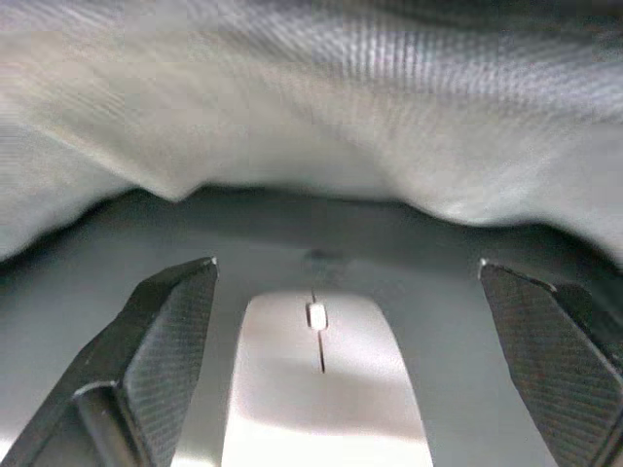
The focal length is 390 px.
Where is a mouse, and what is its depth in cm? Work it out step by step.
Pixel: (323, 396)
Opposite edges: (232, 378), (409, 378)
Size in pixels = 409 - 232 = 177 px
Physical size ~ 5.2 cm
Depth = focal length * physical size / size in pixels = 390 * 5.2 / 177 = 11.5 cm
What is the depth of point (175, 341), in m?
0.07
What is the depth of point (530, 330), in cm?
8.0
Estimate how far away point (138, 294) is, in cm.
7.3
